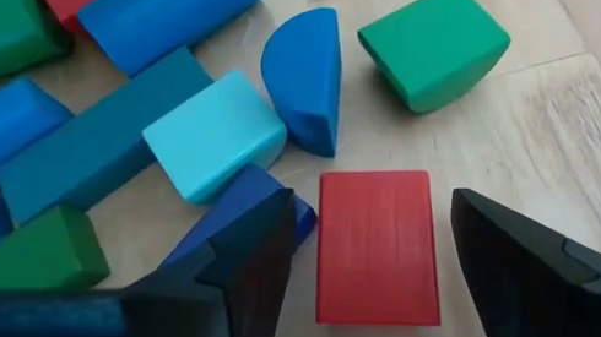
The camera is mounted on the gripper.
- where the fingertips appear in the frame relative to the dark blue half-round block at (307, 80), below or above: below
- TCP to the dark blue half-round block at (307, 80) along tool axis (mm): 10
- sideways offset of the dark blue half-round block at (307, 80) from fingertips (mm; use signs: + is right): -18
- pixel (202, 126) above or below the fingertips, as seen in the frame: above
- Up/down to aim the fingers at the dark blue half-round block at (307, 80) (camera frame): up
